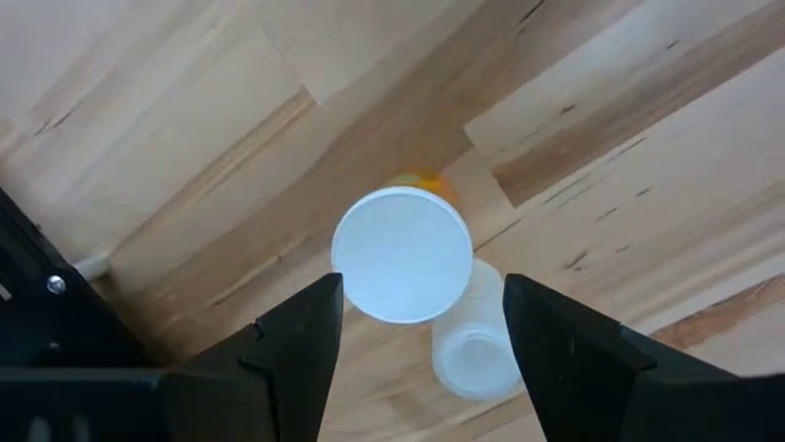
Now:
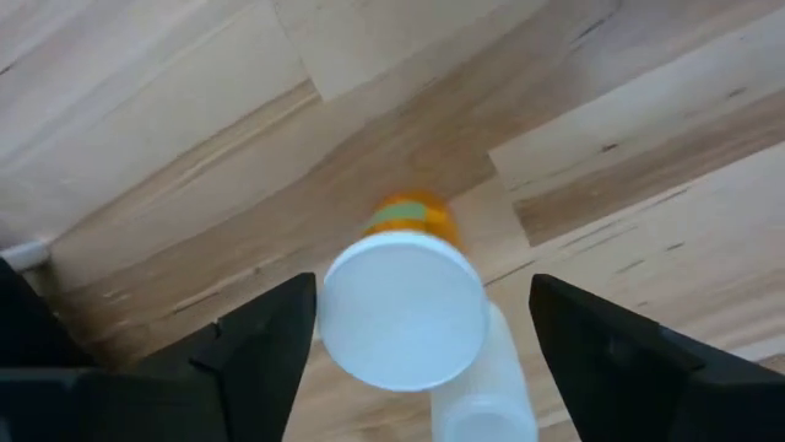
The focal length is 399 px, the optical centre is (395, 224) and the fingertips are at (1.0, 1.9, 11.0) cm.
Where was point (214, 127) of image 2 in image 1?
[229, 140]
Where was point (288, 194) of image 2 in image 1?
[299, 187]
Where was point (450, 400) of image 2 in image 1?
[448, 330]
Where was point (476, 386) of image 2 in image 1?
[468, 316]
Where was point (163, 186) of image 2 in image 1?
[196, 194]
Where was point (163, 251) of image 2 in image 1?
[200, 251]
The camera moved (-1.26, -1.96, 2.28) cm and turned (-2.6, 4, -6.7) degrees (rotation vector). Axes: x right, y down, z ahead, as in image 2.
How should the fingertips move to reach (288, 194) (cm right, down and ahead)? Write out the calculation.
In image 1: (299, 187)
Lens distortion: small
Corrected for the turn = (299, 187) rotated by (2.6, -4, 6.7) degrees = (275, 155)
Disparity in y = 155 - 194 = -39 px
Pixels from centre = 155 - 224 = -69 px
Depth = (focal length * move down - pixels from centre * move ahead) / disparity = (399 * (-1.96) - (-69) * 2.28) / (-39) = (-782.04 - (-157.32)) / (-39) = -624.72 / (-39) = 16.0 cm
Right of the camera = (x - centre x) * depth / focal length = (288 - 395) * 16.0 / 399 = -4.3 cm
Down from the camera = (y - centre y) * depth / focal length = (194 - 224) * 16.0 / 399 = -1.2 cm
Offset = (right, down, depth) - fingertips = (-4.3, -1.2, 16.0) - (1.0, 1.9, 11.0) = (-5.3, -3.1, 5.0) cm
Between the fingers? no
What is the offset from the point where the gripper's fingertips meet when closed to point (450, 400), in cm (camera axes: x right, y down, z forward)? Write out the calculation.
In image 1: (448, 330)
Lens distortion: small
Corrected for the turn = (448, 330) rotated by (2.6, -4, 6.7) degrees = (408, 314)
Disparity in y = 314 - 400 = -86 px
Pixels from centre = 314 - 224 = 90 px
Depth = (focal length * move down - pixels from centre * move ahead) / disparity = (399 * (-1.96) - 90 * 2.28) / (-86) = (-782.04 - 205.2) / (-86) = -987.24 / (-86) = 11.5 cm
Right of the camera = (x - centre x) * depth / focal length = (450 - 395) * 11.5 / 399 = 1.6 cm
Down from the camera = (y - centre y) * depth / focal length = (400 - 224) * 11.5 / 399 = 5.1 cm
Offset = (right, down, depth) - fingertips = (1.6, 5.1, 11.5) - (1.0, 1.9, 11.0) = (0.6, 3.2, 0.5) cm
Between the fingers? no
